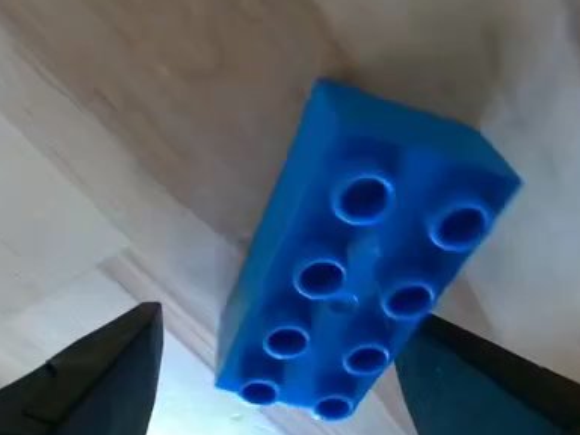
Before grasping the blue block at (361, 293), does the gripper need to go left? Nope.
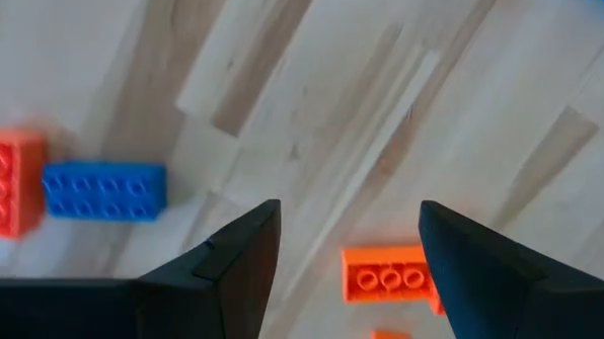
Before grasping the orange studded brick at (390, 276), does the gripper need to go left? Nope.
